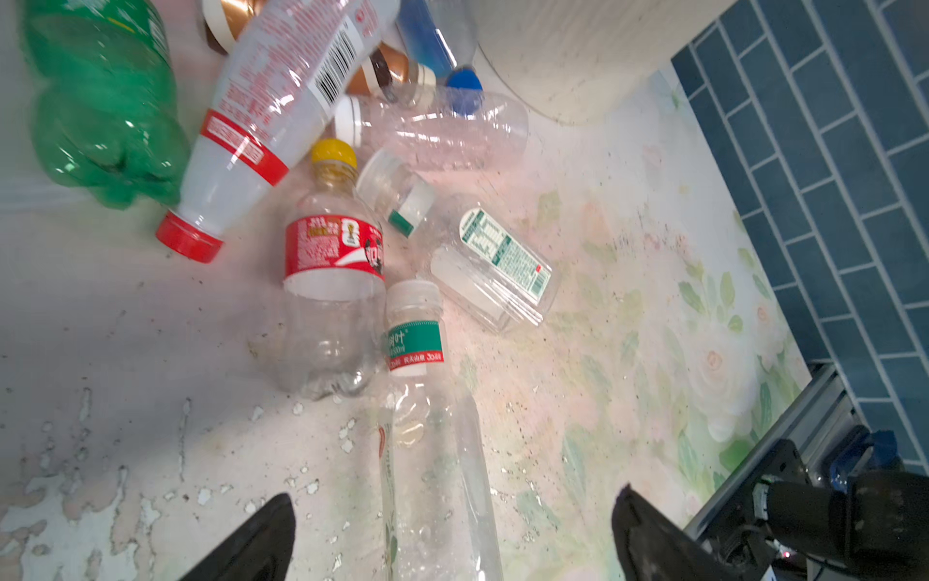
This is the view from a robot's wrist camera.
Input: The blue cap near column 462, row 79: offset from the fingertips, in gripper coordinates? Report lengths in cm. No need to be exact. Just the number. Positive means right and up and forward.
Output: (1, 13, 28)
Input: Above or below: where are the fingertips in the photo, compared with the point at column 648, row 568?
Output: Above
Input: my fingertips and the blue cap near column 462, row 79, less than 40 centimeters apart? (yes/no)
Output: Yes
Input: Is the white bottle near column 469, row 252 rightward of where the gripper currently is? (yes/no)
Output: Yes
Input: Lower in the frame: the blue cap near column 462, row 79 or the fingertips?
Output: The fingertips
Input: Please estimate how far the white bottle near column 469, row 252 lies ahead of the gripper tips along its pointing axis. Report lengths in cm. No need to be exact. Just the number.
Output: 16
